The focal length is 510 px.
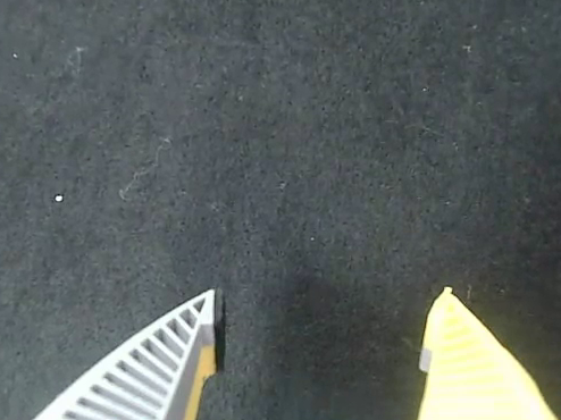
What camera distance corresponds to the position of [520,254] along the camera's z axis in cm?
15.0

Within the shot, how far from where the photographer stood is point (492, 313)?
5.81 inches

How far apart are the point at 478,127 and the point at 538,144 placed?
1.8cm

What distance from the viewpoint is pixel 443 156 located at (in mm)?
156

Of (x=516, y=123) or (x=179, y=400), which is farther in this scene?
(x=516, y=123)

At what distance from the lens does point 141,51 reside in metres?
0.162

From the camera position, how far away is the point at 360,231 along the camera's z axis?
152mm

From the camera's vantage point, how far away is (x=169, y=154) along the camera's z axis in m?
0.157

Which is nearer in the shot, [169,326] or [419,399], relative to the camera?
[169,326]

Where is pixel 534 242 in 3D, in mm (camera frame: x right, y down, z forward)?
(73, 9, 151)

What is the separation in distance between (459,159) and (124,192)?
0.101 meters

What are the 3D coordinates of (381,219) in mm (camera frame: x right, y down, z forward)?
(30, 3, 153)

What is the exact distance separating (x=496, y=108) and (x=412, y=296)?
0.062 m

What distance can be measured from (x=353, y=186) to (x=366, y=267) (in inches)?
0.95

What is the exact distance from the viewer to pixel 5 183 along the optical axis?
15.7 centimetres

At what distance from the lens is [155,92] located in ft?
0.525

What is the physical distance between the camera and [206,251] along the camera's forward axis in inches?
5.97

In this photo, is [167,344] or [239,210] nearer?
[167,344]

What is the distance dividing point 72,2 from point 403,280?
0.446ft

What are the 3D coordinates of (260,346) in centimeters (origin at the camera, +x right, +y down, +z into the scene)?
(-0.6, 3.9, 14.6)
